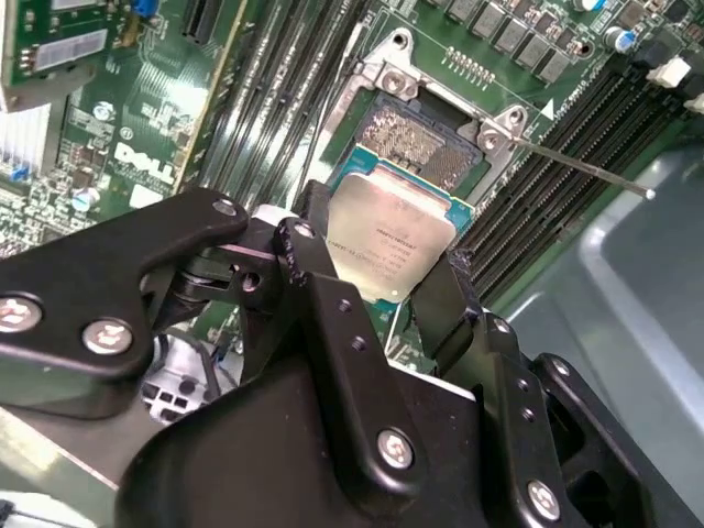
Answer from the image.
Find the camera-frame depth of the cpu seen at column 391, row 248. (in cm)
About 14.8 centimeters.
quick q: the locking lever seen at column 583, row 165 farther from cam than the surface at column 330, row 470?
Yes.
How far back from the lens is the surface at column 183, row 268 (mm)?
About 97 millimeters.
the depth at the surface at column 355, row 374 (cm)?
About 7.0 centimeters.
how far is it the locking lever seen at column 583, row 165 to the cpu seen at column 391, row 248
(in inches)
About 2.6 inches.
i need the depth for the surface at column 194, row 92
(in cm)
About 17.6 centimeters.
